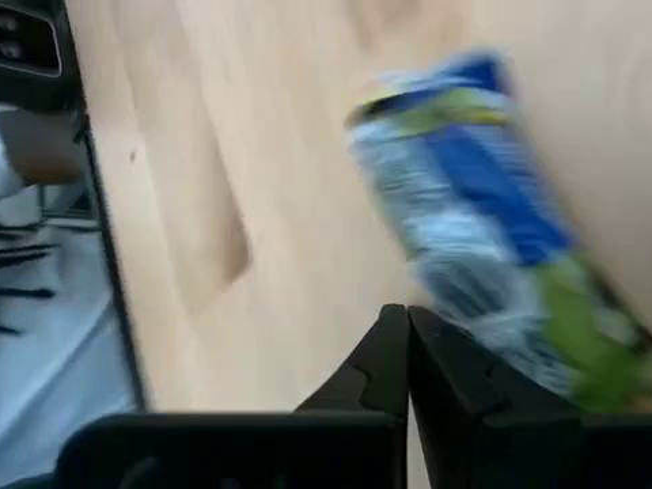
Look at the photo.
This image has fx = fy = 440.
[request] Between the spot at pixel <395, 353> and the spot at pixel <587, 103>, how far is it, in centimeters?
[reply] 5.2 cm
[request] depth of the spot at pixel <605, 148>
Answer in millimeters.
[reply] 65 mm
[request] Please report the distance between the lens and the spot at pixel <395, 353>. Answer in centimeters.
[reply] 7.6 cm
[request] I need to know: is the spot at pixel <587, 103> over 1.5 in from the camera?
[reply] Yes
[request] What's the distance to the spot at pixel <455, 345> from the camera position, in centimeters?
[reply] 7.7 cm
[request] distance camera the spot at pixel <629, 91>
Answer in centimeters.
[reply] 6.3 cm
